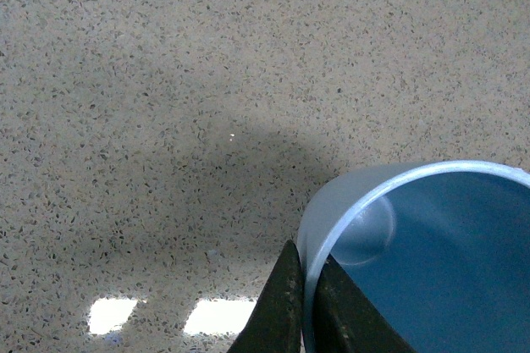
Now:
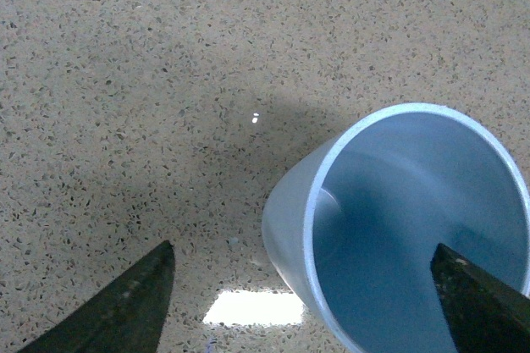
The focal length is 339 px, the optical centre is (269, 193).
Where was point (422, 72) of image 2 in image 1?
[386, 93]
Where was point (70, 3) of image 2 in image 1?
[56, 33]
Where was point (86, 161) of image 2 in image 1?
[71, 180]
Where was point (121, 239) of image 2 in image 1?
[105, 254]
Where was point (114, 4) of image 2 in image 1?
[98, 33]
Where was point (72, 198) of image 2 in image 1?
[57, 215]
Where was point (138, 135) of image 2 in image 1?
[121, 155]
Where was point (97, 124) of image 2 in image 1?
[82, 146]
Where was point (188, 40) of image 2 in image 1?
[168, 66]
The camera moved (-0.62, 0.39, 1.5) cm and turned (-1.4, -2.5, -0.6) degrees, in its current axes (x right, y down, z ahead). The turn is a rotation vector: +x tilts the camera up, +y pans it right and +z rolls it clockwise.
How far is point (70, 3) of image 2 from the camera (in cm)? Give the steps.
In image 1: (56, 33)
Lens distortion: small
Without the rotation = (56, 33) rotated by (1.4, 2.5, 0.6) degrees = (75, 25)
Parallax in y = 25 - 3 = 22 px
Pixels from centre = 25 - 193 = -168 px
Depth = (focal length * move down - pixels from centre * move ahead) / parallax = (339 * 0.39 - (-168) * 1.5) / 22 = (132.21 - (-252)) / 22 = 384.21 / 22 = 17.5 cm
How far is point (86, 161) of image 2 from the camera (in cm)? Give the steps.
In image 1: (71, 180)
Lens distortion: small
Without the rotation = (71, 180) rotated by (1.4, 2.5, 0.6) degrees = (90, 170)
Parallax in y = 170 - 161 = 9 px, too small to triangulate
Depth by eye ~ 16.9 cm
